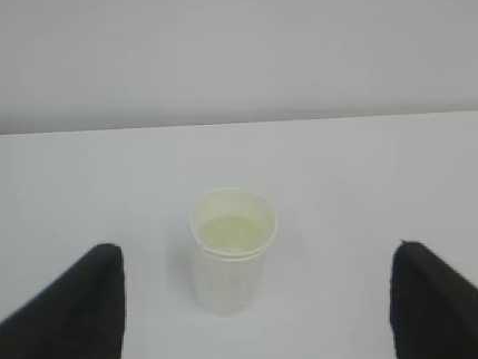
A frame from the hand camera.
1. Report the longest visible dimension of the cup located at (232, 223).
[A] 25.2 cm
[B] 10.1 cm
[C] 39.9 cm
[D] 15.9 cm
[B]
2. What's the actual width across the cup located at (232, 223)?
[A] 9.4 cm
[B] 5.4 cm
[B]
